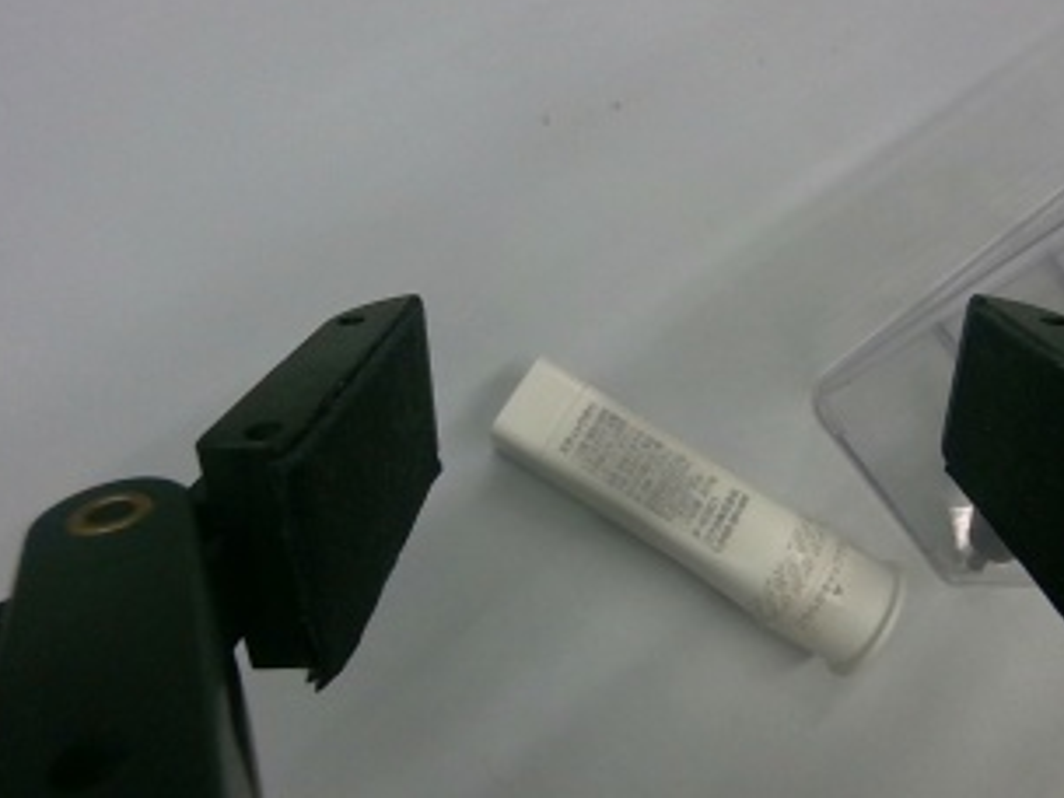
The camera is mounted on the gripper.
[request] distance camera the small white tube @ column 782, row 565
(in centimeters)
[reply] 15.0 centimeters, roughly.
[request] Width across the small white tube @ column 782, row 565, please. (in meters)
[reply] Somewhere near 0.020 meters.
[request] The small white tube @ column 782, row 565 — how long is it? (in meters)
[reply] I'd say 0.087 meters.
